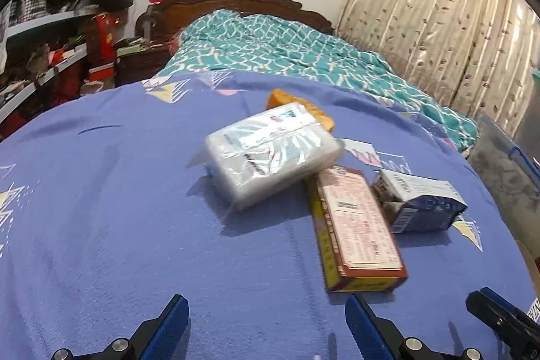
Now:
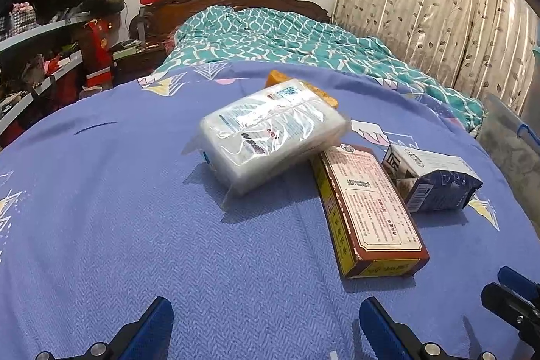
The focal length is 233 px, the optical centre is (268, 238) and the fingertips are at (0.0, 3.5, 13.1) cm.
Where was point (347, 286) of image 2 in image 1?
[331, 299]
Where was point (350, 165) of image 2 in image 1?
[341, 188]
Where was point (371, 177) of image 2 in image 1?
[360, 199]
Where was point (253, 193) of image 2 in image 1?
[251, 209]
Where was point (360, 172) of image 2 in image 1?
[350, 194]
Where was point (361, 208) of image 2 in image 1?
[348, 229]
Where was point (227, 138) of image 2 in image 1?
[230, 158]
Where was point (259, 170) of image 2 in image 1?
[258, 190]
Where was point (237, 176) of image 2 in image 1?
[238, 194]
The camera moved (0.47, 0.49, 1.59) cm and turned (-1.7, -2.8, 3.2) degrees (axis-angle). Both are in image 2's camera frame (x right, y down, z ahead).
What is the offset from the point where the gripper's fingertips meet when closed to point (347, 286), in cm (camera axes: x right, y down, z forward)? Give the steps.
Match in image 1: (331, 299)
Lens distortion: small
Corrected for the turn = (331, 299) rotated by (1.7, 2.8, -3.2) degrees = (346, 289)
Shift in y = 289 - 286 = 3 px, too small to triangulate
Estimated depth ≈ 13.5 cm
Right of the camera ≈ 4.8 cm
Down from the camera ≈ 2.9 cm
Offset = (right, down, depth) - fingertips = (4.8, 2.9, 13.5) - (0.0, 3.5, 13.1) = (4.8, -0.6, 0.4) cm
Would closing now pinch that exact spot? maybe
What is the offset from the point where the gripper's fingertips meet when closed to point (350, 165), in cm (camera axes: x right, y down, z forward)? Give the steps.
Match in image 1: (341, 188)
Lens distortion: too large to triangulate
Estimated depth ≈ 16.8 cm
Right of the camera ≈ 6.4 cm
Down from the camera ≈ -5.7 cm
Offset = (right, down, depth) - fingertips = (6.4, -5.7, 16.8) - (0.0, 3.5, 13.1) = (6.4, -9.2, 3.7) cm
Would closing now pinch that exact spot? no
